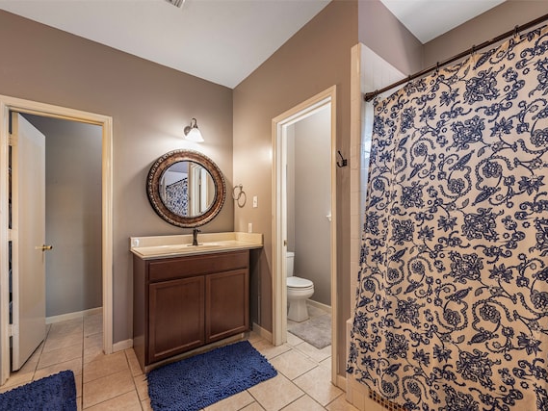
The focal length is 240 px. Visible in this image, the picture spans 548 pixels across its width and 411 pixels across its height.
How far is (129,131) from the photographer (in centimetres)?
221

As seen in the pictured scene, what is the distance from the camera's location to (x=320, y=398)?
1593 mm

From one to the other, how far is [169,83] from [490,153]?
8.59ft

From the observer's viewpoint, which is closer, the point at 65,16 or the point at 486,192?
the point at 486,192

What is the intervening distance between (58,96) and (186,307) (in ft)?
6.51

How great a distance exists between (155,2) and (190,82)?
859 mm

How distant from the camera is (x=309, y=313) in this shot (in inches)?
117

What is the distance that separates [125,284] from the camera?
85.0 inches

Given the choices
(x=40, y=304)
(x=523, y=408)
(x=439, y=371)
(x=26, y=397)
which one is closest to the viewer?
(x=523, y=408)

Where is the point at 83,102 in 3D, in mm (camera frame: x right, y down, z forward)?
(-1615, -870, 2003)

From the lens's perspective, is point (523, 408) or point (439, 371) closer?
point (523, 408)

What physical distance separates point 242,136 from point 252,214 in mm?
885

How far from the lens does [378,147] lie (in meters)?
1.51

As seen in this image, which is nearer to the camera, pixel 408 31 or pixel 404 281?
pixel 404 281

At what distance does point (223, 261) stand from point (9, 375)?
67.0 inches

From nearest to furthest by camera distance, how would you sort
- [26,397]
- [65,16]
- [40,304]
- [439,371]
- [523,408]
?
[523,408]
[439,371]
[26,397]
[65,16]
[40,304]

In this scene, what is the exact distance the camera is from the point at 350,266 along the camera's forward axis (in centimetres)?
164

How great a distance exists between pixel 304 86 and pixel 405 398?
2.14 meters

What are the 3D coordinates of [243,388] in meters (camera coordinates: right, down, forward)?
(-0.21, 1.25, 1.66)

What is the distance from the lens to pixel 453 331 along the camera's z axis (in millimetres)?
1182

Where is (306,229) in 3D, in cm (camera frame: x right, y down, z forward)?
(43, 33, 333)

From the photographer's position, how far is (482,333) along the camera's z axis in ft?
3.63

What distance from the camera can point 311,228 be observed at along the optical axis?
10.7 ft
